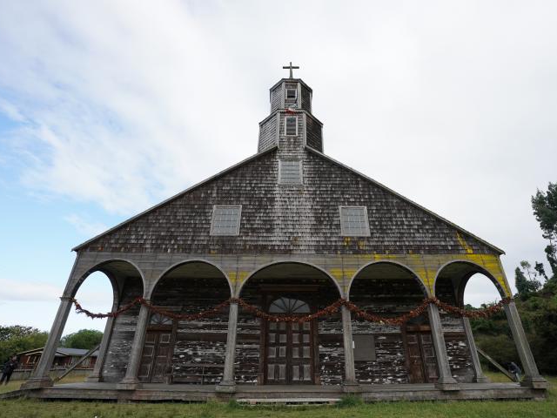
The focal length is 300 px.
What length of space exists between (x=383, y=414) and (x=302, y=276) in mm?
5974

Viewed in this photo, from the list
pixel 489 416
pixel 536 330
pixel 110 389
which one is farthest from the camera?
pixel 536 330

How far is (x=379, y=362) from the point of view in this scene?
38.1ft

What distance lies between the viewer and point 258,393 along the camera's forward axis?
8.84m

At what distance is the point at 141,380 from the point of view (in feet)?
38.3

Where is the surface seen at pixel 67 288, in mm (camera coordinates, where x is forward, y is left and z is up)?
(10545, 7143, -2703)

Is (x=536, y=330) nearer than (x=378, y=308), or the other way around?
(x=378, y=308)

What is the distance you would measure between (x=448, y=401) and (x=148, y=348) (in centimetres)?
1075

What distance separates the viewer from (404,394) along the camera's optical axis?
28.7 ft

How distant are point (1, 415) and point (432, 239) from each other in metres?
13.1

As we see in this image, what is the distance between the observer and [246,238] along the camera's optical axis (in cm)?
1122

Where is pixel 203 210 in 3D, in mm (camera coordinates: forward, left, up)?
(12041, 2959, -54)

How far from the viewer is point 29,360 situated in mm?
39942

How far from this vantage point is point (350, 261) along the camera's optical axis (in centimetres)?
1053

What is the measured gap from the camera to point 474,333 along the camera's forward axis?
2980 centimetres

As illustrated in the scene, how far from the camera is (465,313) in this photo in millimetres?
10601

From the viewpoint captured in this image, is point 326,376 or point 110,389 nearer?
point 110,389

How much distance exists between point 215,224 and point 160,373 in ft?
20.0

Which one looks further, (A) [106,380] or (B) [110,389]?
(A) [106,380]

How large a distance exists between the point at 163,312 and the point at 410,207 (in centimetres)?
995

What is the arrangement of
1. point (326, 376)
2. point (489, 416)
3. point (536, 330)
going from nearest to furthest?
1. point (489, 416)
2. point (326, 376)
3. point (536, 330)

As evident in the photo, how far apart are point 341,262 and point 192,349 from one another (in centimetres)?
686

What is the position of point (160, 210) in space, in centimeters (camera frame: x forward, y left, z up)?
(1207, 462, -5)
